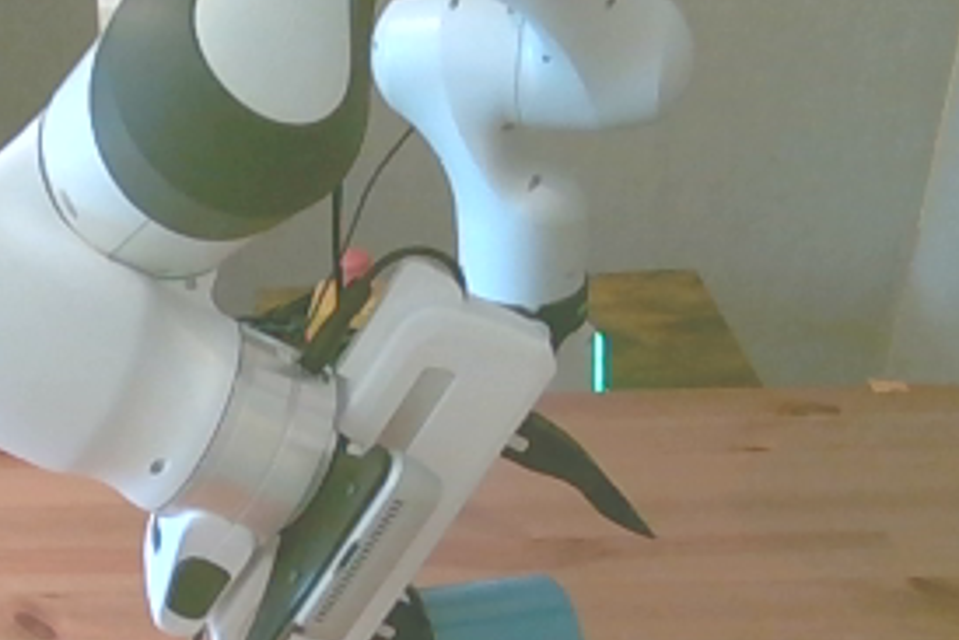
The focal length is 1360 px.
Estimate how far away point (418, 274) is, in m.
0.547
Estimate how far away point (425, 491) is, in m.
0.583
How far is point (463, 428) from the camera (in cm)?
57.0
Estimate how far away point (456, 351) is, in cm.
55.1
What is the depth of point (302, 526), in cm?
56.9
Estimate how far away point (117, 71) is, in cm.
46.0
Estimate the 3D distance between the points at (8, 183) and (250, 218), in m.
0.107
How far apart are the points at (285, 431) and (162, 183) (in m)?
0.112
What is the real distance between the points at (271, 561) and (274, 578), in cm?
2.1
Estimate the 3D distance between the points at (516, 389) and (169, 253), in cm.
15.4
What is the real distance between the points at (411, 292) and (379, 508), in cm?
9.5
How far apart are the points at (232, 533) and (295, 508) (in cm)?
2.8
